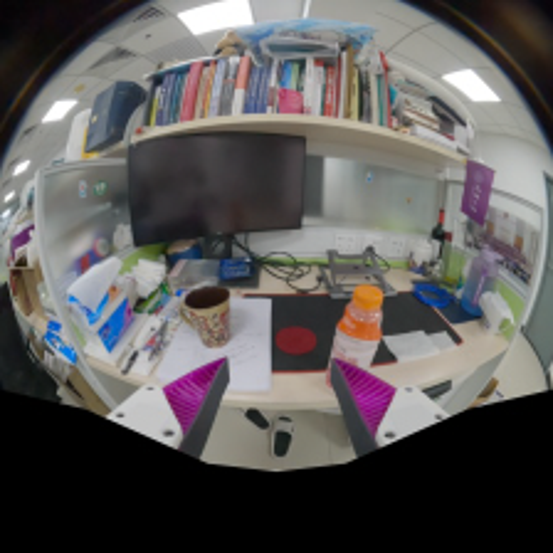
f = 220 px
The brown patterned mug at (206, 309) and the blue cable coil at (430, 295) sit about 27.3 inches from each other.
